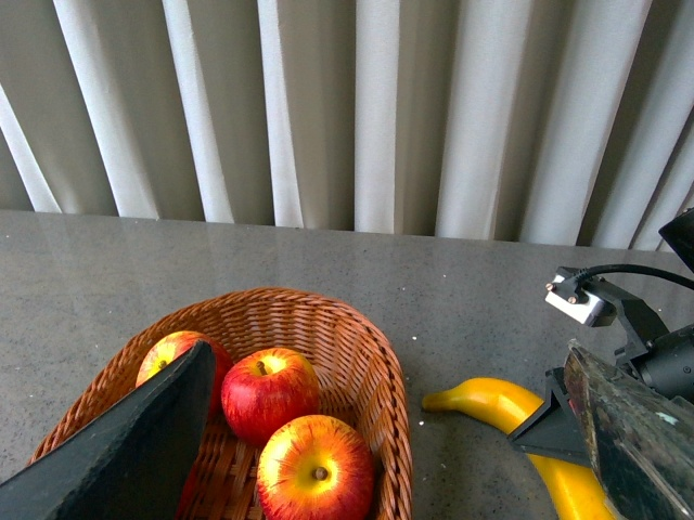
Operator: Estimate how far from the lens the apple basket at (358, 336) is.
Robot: The depth is 38.2 centimeters.
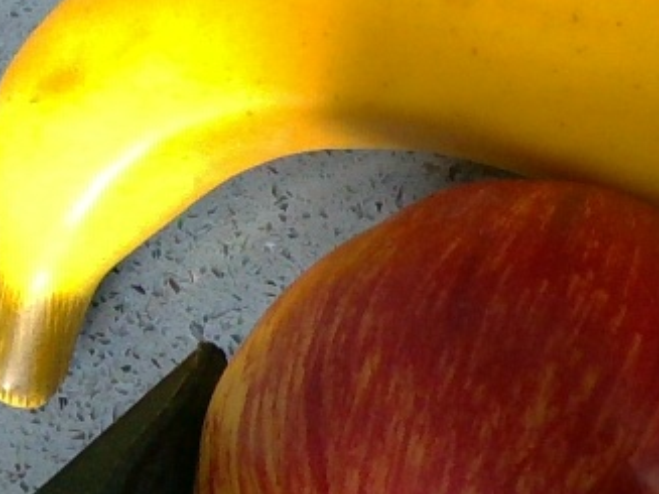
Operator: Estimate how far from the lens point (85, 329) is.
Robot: The depth is 17.9 centimeters.
